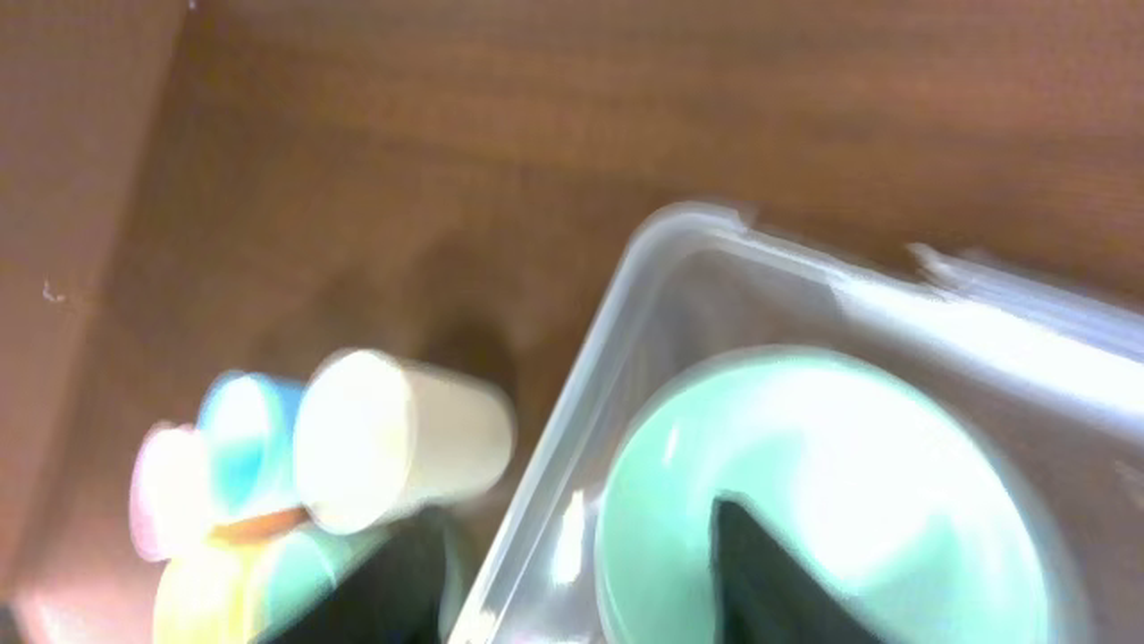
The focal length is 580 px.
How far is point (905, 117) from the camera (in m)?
0.231
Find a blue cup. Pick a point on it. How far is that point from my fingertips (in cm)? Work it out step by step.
Where the fingertips would meet: at (565, 533), depth ≈ 9.5 cm
Blue cup: at (247, 410), depth ≈ 33.2 cm
Forward = object depth - fingertip depth = 33.2 - 9.5 = 23.7 cm
Right of the fingertips ≈ -18.4 cm
Down from the fingertips ≈ 1.7 cm
Total distance = √(forward² + right² + down²) = √(23.7² + (-18.4)² + 1.7²) = 30.1 cm
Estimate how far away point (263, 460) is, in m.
0.311
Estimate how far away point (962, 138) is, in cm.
21.8
